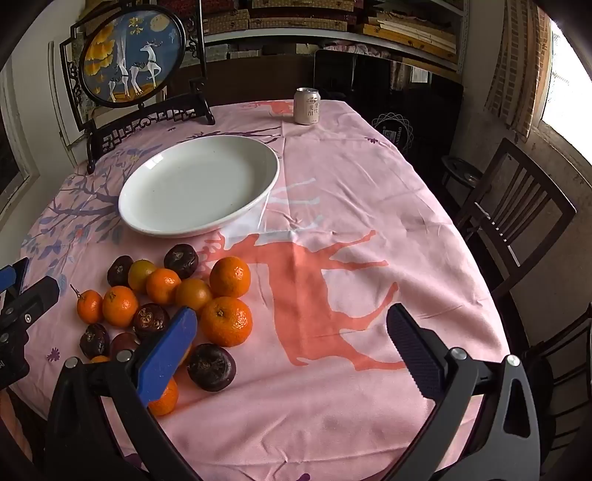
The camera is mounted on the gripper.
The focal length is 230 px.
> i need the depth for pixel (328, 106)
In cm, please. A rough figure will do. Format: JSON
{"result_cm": 62}
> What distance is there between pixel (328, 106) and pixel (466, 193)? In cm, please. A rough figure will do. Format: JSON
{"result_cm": 115}
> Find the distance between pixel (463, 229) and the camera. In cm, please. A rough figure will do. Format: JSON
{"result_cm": 70}
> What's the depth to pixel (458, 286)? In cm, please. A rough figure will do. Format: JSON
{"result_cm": 21}
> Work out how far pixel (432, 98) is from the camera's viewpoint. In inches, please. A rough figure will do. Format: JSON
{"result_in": 38}
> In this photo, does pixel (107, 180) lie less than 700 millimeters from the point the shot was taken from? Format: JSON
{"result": true}
